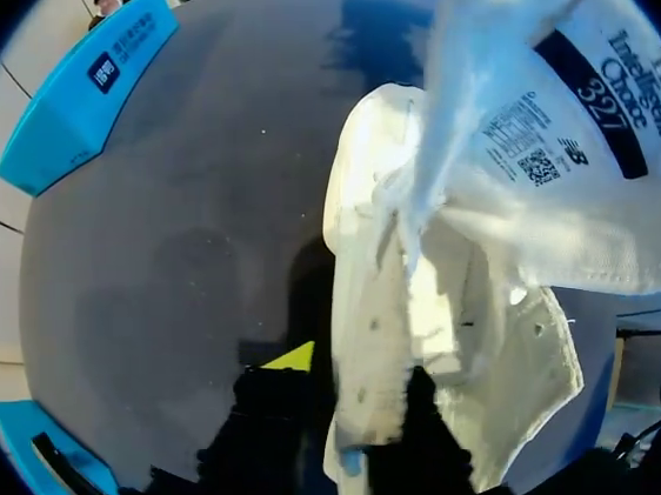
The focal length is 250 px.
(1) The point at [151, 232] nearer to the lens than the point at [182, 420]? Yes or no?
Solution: No.
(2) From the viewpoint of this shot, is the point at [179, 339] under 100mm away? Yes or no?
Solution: No.
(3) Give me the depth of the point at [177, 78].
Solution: 229mm.
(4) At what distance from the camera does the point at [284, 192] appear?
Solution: 179mm.
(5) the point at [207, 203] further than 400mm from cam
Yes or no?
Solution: No.
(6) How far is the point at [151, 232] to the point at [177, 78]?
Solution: 227mm.
